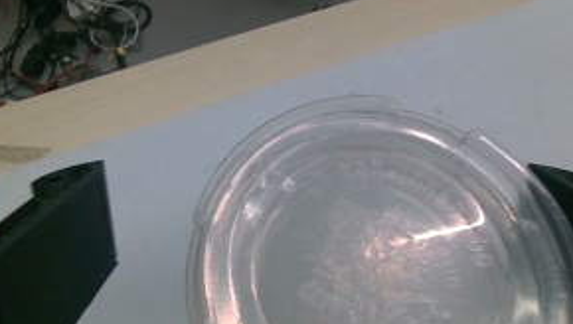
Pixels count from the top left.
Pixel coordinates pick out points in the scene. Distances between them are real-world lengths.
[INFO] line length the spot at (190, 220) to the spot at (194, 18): 44.0in.
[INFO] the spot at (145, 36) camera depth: 47.7in.
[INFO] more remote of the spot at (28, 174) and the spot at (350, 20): The spot at (350, 20).
